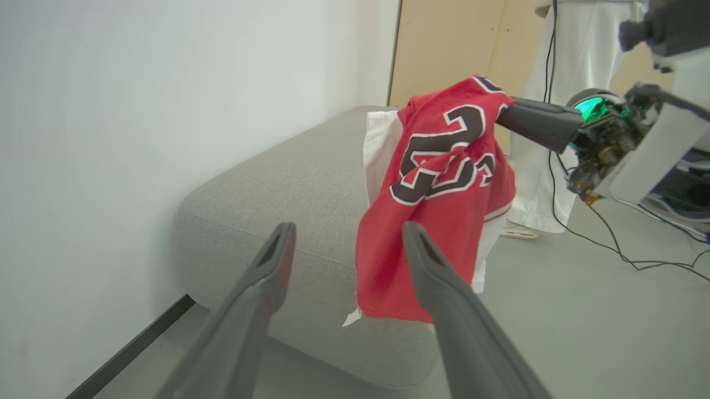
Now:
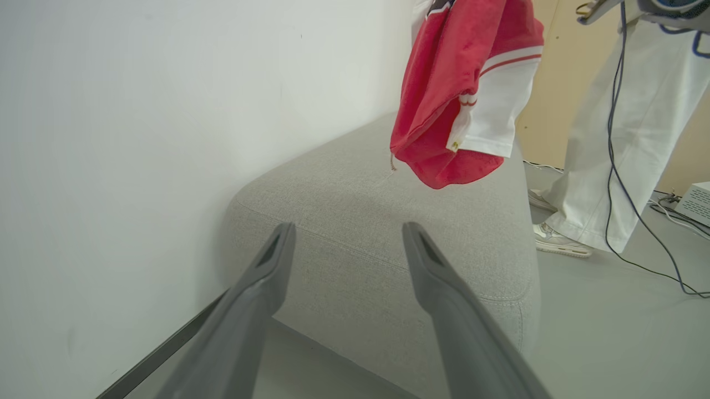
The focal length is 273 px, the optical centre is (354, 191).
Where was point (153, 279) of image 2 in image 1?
[104, 289]
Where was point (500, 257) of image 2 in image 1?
hidden
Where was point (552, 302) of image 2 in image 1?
[499, 282]
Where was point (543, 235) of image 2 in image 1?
hidden
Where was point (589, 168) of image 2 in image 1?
[526, 155]
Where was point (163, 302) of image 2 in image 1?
[117, 310]
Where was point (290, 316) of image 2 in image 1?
hidden
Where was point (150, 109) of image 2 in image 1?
[83, 125]
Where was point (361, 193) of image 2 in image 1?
[300, 194]
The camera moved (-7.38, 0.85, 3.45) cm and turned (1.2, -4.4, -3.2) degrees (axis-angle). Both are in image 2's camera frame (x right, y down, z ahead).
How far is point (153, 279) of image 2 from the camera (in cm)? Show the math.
Match in image 1: (104, 289)
Lens distortion: too large to triangulate
Depth: about 48.3 cm
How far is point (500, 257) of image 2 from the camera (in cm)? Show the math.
Match in image 1: hidden, so can't triangulate
Depth: about 38.0 cm
